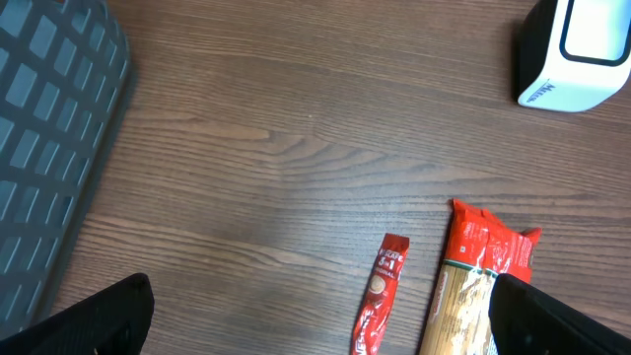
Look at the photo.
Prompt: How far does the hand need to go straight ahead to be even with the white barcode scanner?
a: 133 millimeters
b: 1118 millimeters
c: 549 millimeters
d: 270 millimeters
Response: d

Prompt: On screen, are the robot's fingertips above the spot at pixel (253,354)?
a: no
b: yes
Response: b

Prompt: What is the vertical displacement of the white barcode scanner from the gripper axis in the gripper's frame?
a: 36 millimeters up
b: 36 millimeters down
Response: a

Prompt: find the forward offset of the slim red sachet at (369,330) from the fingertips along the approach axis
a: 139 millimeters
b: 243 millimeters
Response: a

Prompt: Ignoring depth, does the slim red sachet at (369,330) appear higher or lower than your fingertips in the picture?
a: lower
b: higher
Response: a

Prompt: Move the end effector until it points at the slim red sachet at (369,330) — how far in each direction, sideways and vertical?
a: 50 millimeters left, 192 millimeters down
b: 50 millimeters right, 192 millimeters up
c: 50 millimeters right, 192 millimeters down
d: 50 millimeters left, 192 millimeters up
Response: c

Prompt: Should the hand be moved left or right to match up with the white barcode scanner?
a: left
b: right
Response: b

